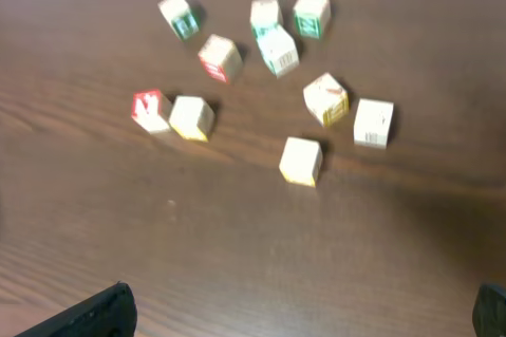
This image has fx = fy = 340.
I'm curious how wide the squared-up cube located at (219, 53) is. 4.4 cm.
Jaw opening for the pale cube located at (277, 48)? 3.5 cm.
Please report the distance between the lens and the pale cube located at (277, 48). 34.5 cm.
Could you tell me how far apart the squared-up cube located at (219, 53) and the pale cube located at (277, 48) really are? 6.2 cm.
